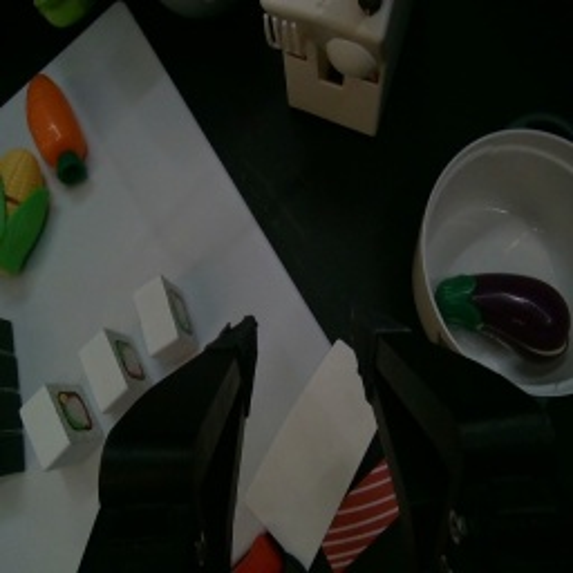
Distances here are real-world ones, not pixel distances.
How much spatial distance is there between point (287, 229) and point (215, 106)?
10.6 centimetres

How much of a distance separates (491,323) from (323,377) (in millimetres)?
105

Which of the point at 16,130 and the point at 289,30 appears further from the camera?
the point at 16,130

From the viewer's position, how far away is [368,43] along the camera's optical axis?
0.17 meters

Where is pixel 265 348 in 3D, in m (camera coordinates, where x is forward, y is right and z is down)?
(0.244, -0.016, 0.033)

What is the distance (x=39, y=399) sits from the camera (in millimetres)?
221

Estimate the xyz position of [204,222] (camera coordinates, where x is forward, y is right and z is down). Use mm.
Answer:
(270, -64, -36)

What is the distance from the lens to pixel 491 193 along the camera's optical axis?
9.08 inches

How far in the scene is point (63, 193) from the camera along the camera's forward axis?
0.29 m

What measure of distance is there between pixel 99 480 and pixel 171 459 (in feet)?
0.05

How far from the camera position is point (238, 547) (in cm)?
21.9

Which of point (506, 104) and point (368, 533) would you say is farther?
point (506, 104)

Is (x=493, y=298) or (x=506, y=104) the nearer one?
(x=493, y=298)

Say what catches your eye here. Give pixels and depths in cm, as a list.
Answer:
- purple eggplant [515,310]: 20.2 cm
- white card [314,448]: 22.3 cm

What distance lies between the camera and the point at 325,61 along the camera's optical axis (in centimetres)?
23.2

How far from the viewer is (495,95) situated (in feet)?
0.87

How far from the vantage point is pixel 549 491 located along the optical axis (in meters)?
0.07

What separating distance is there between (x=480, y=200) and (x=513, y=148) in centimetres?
3.5
